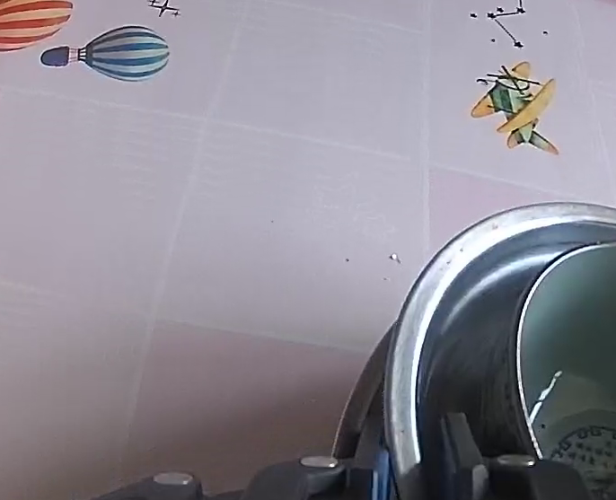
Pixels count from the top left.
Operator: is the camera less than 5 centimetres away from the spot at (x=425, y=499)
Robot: no
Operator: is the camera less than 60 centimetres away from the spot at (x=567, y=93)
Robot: yes
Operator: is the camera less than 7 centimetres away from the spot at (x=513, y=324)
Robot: no
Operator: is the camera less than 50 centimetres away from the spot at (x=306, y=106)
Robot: yes
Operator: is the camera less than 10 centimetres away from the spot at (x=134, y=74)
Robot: no
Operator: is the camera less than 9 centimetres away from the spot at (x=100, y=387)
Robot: no
